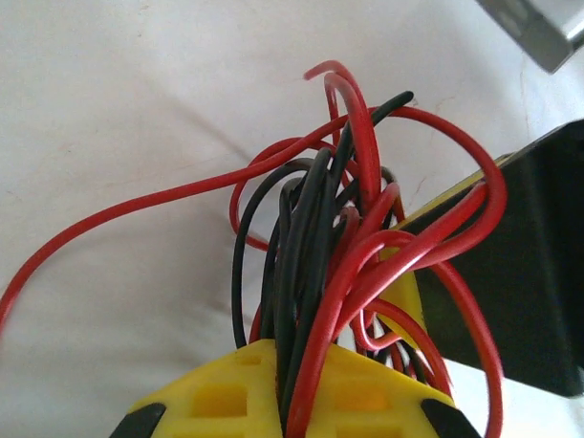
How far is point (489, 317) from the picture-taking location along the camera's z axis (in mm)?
92

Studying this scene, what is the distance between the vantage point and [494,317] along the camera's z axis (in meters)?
0.09

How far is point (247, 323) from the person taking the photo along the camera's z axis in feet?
0.45

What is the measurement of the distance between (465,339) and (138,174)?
0.364 feet

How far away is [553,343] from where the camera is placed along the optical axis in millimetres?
82

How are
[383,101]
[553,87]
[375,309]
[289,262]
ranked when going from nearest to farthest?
[289,262]
[375,309]
[383,101]
[553,87]

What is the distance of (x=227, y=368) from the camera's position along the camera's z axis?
0.08 m

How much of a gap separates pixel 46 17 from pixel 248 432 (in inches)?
5.44

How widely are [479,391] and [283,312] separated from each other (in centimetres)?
17.4

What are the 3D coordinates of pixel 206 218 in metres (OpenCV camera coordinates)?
(-0.031, 0.000, 0.136)

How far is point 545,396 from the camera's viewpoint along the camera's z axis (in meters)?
0.23

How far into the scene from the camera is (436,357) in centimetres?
9.5

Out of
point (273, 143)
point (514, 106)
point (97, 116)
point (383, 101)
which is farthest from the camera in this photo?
point (514, 106)

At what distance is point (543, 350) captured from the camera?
0.08 m

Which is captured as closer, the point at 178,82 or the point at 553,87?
the point at 178,82

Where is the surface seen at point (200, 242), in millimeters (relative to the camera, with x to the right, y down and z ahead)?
(-33, 8, 133)

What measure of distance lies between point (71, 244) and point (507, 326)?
121mm

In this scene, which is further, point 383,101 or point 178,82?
point 383,101

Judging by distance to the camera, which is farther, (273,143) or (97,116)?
(273,143)

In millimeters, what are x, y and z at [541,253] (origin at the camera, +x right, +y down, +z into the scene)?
(54, 8, 81)

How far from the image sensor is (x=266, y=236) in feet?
0.48

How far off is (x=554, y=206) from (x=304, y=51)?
5.24 inches
